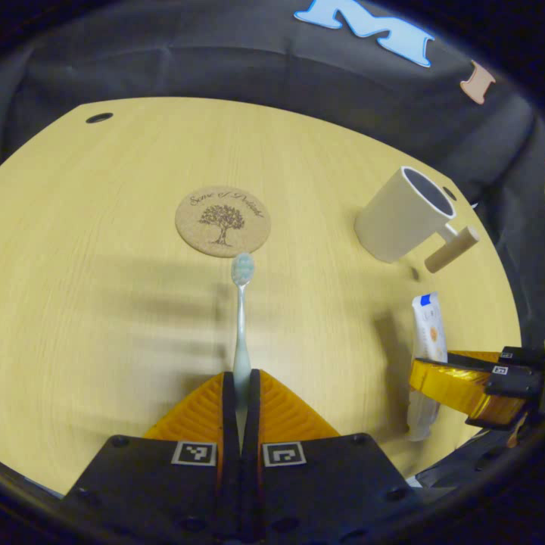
To sit at the horizontal centre of the frame, the white cup seen at <408, 213> should move left.
In the frame, the white cup seen at <408, 213> relative to the round cork coaster seen at <222, 222> is on the right.
